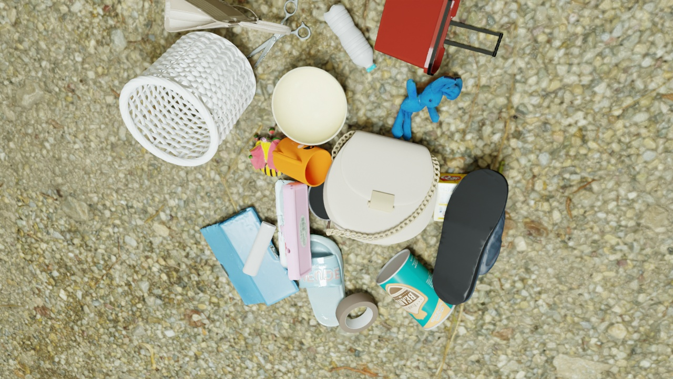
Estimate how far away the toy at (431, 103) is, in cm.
91.0
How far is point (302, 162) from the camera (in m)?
0.928
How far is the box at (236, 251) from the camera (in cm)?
113.3
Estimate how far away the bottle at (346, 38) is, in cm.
91.2
